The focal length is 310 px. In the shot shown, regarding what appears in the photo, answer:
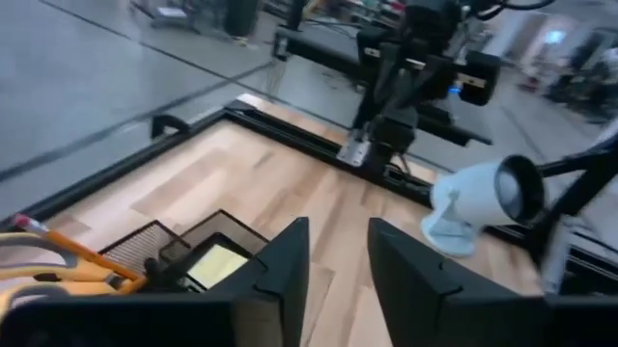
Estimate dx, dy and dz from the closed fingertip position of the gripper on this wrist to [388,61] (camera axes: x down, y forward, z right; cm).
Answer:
(-16.8, 29.2, 8.9)

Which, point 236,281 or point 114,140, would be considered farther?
point 114,140

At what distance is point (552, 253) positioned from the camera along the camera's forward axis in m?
0.574

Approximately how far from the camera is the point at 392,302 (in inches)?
3.26

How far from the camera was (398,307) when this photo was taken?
79mm

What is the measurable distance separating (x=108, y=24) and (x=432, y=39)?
13.682 ft

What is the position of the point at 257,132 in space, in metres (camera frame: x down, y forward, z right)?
(-0.102, 0.723, -0.125)

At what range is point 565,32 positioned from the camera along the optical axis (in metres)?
3.485

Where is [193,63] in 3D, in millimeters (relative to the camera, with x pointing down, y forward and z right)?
(-1220, 3332, -1264)

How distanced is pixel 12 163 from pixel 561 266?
2.314m

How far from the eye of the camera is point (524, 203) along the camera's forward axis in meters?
0.505

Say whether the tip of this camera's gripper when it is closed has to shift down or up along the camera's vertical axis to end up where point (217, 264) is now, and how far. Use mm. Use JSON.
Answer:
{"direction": "down", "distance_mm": 97}

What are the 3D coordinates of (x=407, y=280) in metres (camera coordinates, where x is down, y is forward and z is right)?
(0.024, 0.073, 0.022)

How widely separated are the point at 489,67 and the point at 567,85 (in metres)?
4.437

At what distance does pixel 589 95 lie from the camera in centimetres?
357.1

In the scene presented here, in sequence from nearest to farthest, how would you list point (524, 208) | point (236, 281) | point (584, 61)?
point (236, 281) < point (524, 208) < point (584, 61)

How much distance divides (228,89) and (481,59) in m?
3.110

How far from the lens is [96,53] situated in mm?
2934

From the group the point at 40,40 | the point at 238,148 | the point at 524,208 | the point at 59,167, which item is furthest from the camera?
the point at 40,40

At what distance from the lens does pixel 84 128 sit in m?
2.021

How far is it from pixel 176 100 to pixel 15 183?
1.338 meters

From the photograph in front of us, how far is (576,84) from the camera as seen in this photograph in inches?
141.43

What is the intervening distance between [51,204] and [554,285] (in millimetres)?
795

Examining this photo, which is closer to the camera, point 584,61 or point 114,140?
point 114,140

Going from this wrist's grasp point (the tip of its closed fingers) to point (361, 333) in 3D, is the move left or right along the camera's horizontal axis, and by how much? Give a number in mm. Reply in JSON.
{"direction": "right", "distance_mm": 52}

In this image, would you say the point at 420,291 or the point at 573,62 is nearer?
the point at 420,291

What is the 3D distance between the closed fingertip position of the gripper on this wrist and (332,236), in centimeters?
41.3
